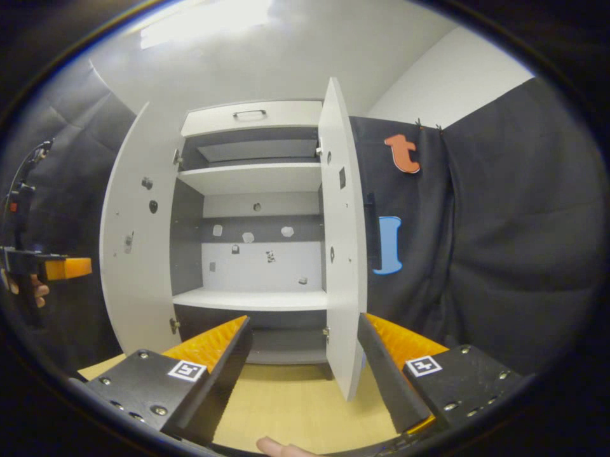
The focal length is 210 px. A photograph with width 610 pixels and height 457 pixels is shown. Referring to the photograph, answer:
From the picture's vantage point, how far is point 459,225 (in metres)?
0.868

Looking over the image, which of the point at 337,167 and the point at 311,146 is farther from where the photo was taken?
the point at 311,146

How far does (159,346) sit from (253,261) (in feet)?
1.641

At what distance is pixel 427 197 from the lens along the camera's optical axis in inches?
36.56

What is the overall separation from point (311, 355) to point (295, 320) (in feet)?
0.773

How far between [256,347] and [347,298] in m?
0.512

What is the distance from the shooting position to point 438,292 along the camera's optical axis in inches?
36.18

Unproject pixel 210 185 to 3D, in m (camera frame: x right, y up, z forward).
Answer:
(-0.332, 0.175, 0.648)

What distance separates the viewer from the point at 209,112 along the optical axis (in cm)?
57.7

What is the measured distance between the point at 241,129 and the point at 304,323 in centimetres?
87.9

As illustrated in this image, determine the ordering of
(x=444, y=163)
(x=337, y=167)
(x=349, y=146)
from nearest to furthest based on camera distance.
1. (x=349, y=146)
2. (x=337, y=167)
3. (x=444, y=163)

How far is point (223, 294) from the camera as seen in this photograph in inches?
24.64

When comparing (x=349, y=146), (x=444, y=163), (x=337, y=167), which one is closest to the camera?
(x=349, y=146)

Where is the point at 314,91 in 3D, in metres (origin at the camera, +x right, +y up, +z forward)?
(0.118, 1.789, 1.855)

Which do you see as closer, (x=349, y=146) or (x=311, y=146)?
(x=349, y=146)

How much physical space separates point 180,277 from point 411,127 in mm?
1452

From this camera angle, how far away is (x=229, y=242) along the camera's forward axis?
2.509ft

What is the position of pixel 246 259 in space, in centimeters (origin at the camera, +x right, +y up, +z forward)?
(-22.6, -13.8, 76.2)

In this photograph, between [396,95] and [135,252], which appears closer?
[135,252]

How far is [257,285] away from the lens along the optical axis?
2.462ft

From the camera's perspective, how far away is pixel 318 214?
77.6 cm

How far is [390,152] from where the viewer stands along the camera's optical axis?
96.8 centimetres

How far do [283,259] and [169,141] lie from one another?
61.8cm
